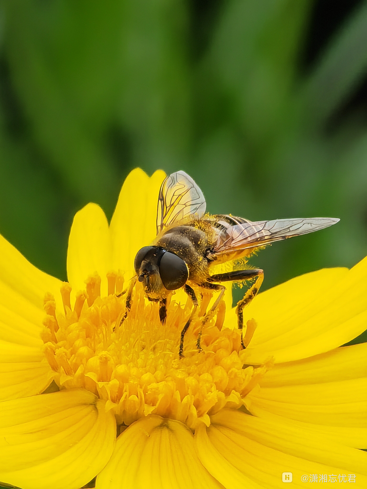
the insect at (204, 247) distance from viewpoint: 2.5 inches
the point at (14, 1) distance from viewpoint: 3.3 inches
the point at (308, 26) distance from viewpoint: 3.4 inches
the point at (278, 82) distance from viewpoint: 3.5 inches
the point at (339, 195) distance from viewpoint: 3.3 inches
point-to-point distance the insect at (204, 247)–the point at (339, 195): 0.9 inches
